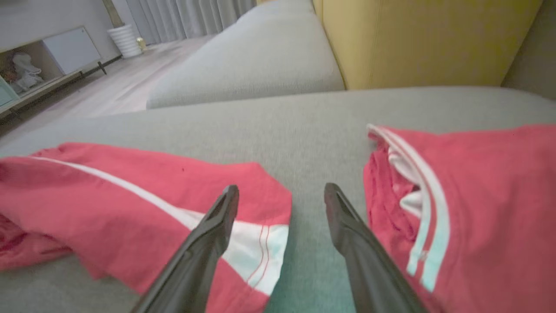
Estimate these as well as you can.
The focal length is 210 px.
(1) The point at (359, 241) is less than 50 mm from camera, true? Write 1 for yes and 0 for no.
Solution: 0
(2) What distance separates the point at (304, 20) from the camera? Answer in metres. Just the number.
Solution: 0.989
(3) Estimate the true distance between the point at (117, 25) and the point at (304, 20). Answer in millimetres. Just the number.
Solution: 3068
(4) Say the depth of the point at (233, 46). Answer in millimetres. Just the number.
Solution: 726
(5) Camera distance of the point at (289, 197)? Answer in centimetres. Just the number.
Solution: 16.1
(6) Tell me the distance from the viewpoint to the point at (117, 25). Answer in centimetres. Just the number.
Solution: 269.2
